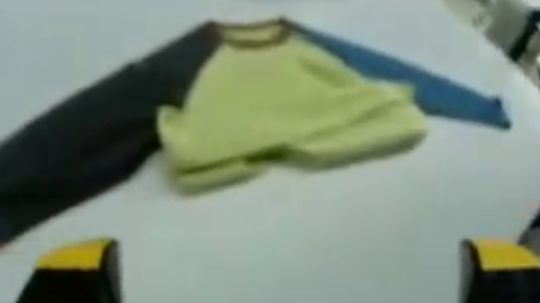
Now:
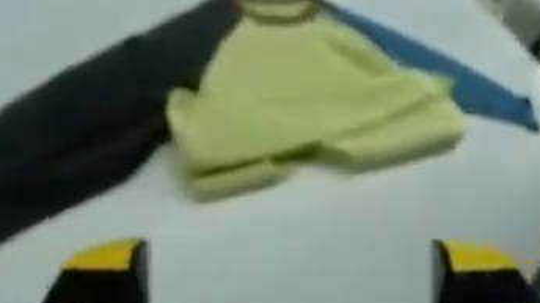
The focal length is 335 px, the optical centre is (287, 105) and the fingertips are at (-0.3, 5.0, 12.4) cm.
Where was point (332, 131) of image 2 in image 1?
[297, 135]
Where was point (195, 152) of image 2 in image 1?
[179, 156]
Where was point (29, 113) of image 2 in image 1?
[42, 130]
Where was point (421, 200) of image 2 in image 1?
[383, 192]
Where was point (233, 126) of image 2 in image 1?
[214, 134]
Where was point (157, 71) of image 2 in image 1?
[149, 92]
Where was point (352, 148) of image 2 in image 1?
[315, 149]
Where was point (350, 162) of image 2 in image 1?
[314, 161]
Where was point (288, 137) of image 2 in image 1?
[258, 141]
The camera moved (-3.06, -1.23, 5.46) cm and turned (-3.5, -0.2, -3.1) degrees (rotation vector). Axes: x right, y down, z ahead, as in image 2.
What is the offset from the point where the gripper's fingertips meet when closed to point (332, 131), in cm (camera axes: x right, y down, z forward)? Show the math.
Same point in image 1: (297, 135)
Lens distortion: small
Corrected for the turn = (297, 135) rotated by (3.5, 0.2, 3.1) degrees = (297, 115)
Shift in x = 297 − 332 = -35 px
Pixels from centre = 297 − 287 = 10 px
Depth = (focal length × move right − pixels from centre × move ahead) / shift = (335 × (-3.06) − 10 × 5.46) / (-35) = (-1025.1 − 54.6) / (-35) = -1079.7 / (-35) = 30.8 cm
Right of the camera = (x − centre x) × depth / focal length = (332 − 287) × 30.8 / 335 = 4.1 cm
Down from the camera = (y − centre y) × depth / focal length = (131 − 105) × 30.8 / 335 = 2.4 cm
From the fingertips = (right, down, depth) − fingertips = (4.1, 2.4, 30.8) − (-0.3, 5.0, 12.4) = (4.4, -2.6, 18.4) cm
Would the fingertips close on that exact spot? no
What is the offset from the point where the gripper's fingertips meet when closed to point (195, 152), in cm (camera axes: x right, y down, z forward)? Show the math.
Same point in image 1: (179, 156)
Lens distortion: small
Corrected for the turn = (179, 156) rotated by (3.5, 0.2, 3.1) degrees = (179, 129)
Shift in y = 129 − 152 = -23 px
Pixels from centre = 129 − 105 = 24 px
Depth = (focal length × move down − pixels from centre × move ahead) / shift = (335 × (-1.23) − 24 × 5.46) / (-23) = (-412.05 − 131.04) / (-23) = -543.09 / (-23) = 23.6 cm
Right of the camera ≈ -6.8 cm
Down from the camera ≈ 3.4 cm
From the fingertips = (right, down, depth) − fingertips = (-6.8, 3.4, 23.6) − (-0.3, 5.0, 12.4) = (-6.5, -1.6, 11.2) cm
Would the fingertips close on that exact spot? no
